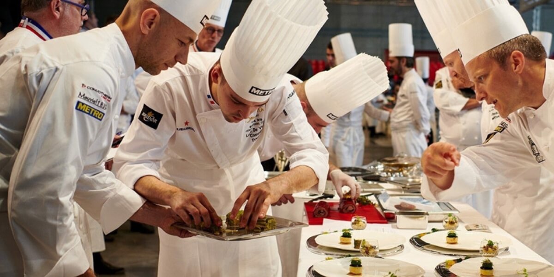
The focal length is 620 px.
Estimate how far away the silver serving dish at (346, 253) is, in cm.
196.3
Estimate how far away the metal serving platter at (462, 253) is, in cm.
196.5
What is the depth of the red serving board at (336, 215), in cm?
261.5
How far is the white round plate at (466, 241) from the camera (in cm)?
205.5
